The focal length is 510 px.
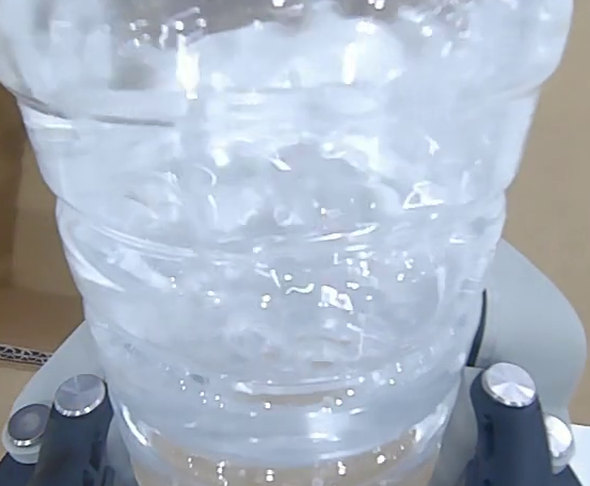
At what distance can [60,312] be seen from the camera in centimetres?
31.9

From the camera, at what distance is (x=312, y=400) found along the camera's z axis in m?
0.076

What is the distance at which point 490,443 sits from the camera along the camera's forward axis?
0.263 feet

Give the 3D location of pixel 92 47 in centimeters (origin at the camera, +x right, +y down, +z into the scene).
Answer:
(-2.4, -2.2, 5.9)

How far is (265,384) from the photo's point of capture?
7.5 cm

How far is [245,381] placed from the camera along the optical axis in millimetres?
75

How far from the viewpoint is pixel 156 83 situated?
0.059 meters

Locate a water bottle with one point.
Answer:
[276, 142]

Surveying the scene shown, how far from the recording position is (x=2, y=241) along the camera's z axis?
371 millimetres

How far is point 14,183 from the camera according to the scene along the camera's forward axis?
1.217ft
